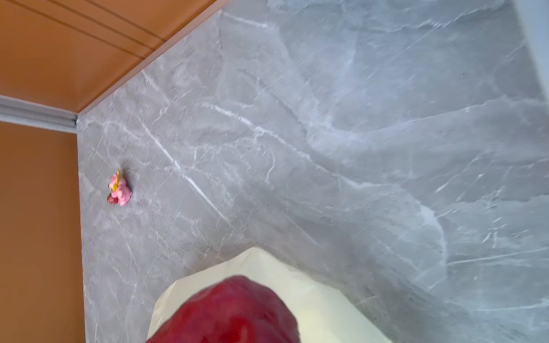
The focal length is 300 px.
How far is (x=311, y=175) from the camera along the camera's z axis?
38.4 cm

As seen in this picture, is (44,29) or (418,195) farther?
(44,29)

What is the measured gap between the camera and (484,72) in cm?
31.6

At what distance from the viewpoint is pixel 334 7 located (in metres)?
0.388

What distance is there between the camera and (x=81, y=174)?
0.688m

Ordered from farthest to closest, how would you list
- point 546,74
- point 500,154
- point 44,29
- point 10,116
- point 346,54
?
point 10,116, point 44,29, point 346,54, point 500,154, point 546,74

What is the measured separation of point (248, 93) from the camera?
443 millimetres

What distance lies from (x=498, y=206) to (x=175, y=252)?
0.414 m

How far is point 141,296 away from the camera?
53.3 cm

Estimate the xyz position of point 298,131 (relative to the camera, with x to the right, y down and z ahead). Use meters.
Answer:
(0.026, -0.046, 0.397)

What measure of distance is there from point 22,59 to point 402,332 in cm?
74.2

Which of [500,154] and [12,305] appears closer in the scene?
[500,154]

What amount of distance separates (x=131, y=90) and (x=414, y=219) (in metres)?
0.546

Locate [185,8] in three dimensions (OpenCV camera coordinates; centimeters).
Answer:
(-15.6, -26.5, 51.8)

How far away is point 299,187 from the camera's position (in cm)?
39.1

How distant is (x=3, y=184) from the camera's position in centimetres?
58.9

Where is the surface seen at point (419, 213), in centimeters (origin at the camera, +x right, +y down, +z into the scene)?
(13.3, 3.8, 32.8)

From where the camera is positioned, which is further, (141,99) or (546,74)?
(141,99)

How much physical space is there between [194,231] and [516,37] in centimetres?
41.1

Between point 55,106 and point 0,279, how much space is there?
0.422 m

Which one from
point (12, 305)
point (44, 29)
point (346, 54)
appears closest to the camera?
point (346, 54)

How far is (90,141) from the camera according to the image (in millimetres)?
677

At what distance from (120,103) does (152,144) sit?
15.5 cm
